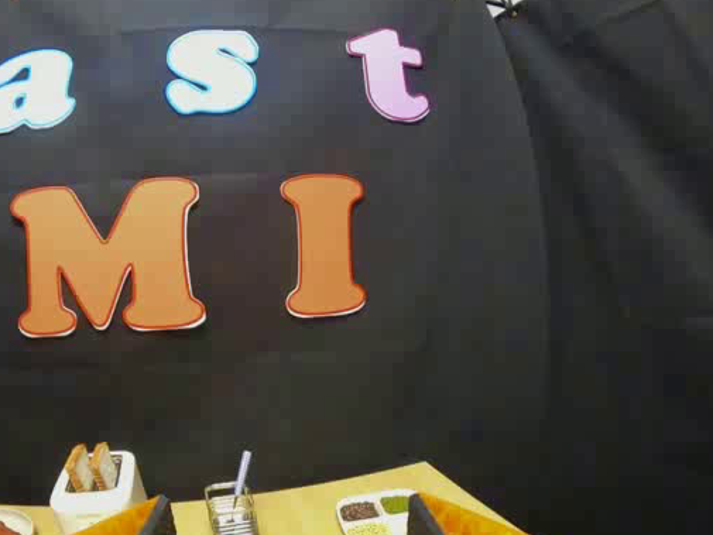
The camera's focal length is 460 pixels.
Give the 3D distance separating the spot at 597,223 and the spot at 541,170. In inches, please.
8.2

What's the depth of the spot at 4,342 in this frame? In inches, please.
25.5

Length of the straight line joining the spot at 225,403 and the spot at 4,342? In inches, please.
17.1

The spot at 72,192 and the spot at 597,223: how much farther off is the second one? In inches, please.
7.5

Next, the distance between the spot at 72,192 and the spot at 535,216. In inches, please.
37.0

What depth would a depth sensor at the camera report for the spot at 535,216? In inches, please.
38.7

please estimate depth for the spot at 541,170
In inches, please.
39.9

